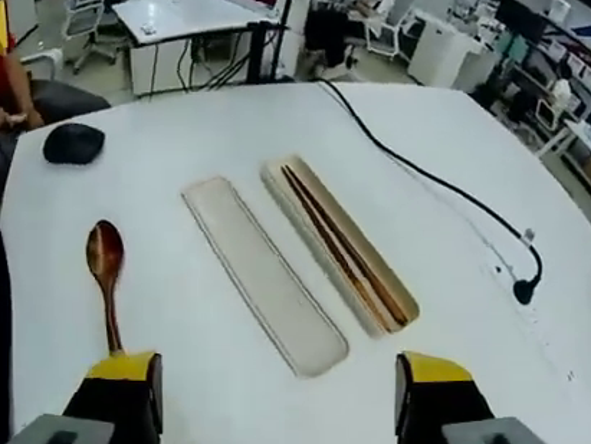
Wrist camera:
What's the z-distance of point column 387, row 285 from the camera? 0.289 m
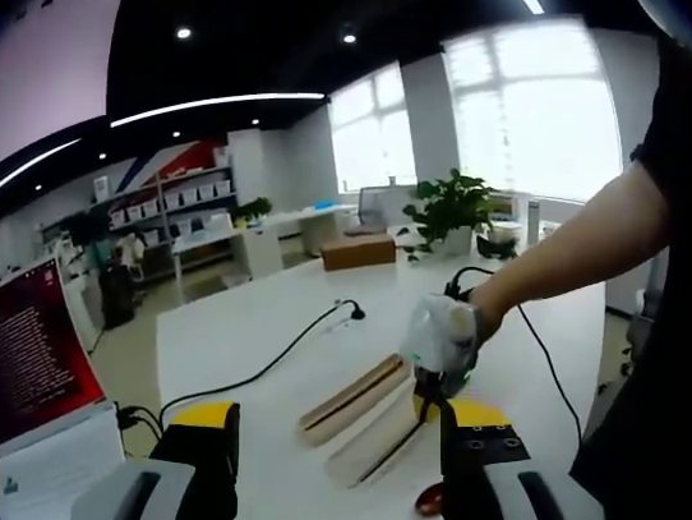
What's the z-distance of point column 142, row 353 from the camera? 1.966 m
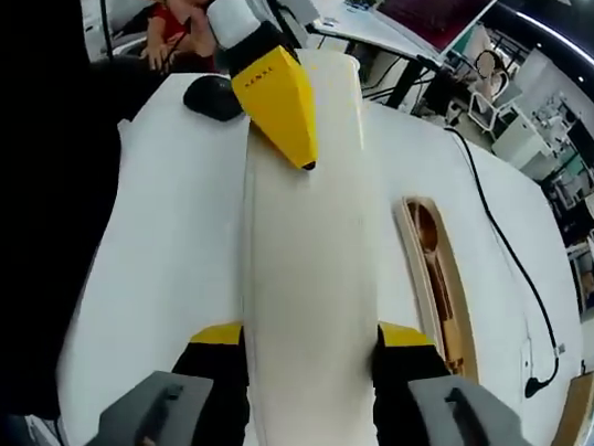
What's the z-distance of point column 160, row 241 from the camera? 0.176 m
